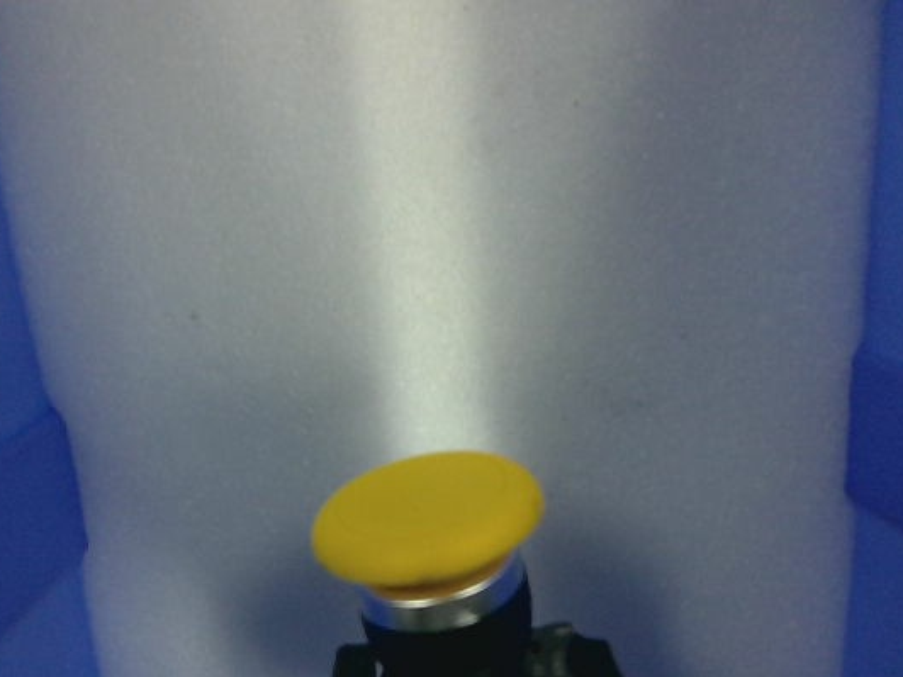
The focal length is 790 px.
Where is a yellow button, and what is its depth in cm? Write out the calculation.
Location: (421, 521)
Edge pixels: (313, 535), (544, 505)
Size in pixels = sqrt((544 - 313)**2 + (535 - 505)**2) = 233 px
Physical size ~ 4.2 cm
Distance from the camera = focal length * physical size / size in pixels = 790 * 4.2 / 233 = 14.2 cm
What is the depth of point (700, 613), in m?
0.184
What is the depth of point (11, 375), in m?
0.157
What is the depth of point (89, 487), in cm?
17.6
